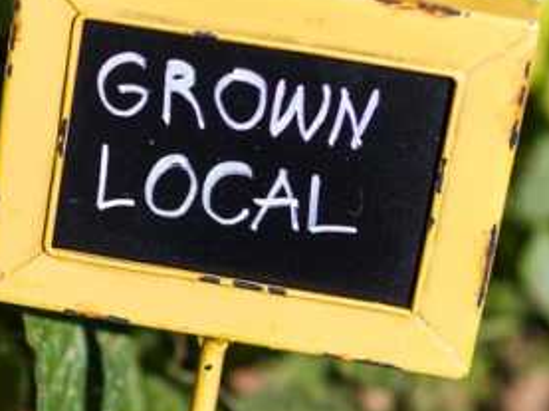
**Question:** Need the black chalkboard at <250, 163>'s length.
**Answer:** 9.1 centimeters.

